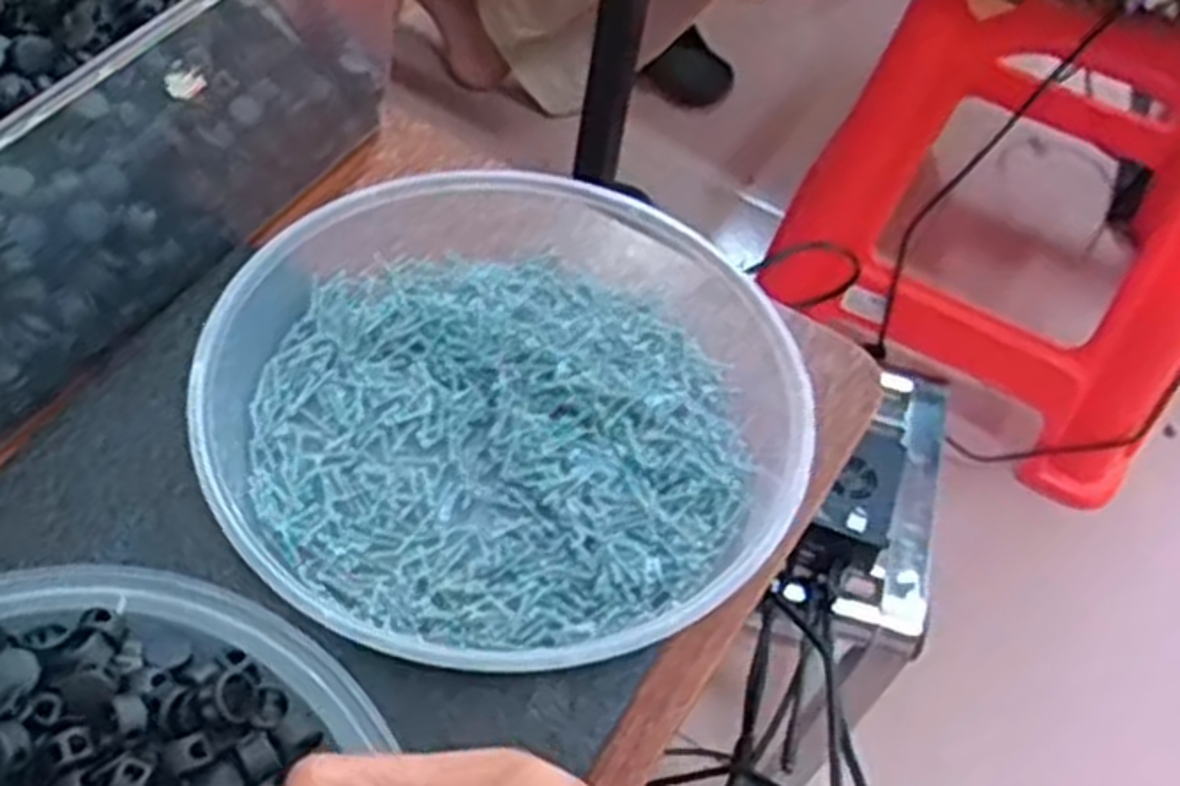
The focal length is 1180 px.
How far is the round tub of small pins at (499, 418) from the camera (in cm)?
47.4
